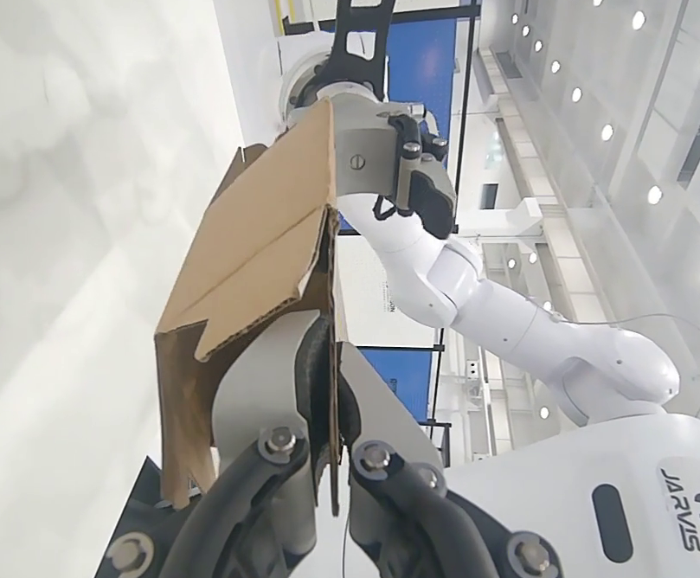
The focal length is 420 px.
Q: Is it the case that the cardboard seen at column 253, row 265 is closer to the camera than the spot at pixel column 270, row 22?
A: Yes
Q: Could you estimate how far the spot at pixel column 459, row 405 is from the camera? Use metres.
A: I'd say 5.292 metres.
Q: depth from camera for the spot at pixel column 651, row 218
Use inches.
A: About 186.2 inches.
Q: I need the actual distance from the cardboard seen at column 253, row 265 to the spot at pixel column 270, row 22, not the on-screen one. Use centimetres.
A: About 305.3 centimetres, straight-line.
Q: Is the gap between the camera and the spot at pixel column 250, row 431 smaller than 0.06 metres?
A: No
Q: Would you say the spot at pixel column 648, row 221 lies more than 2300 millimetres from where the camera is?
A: Yes
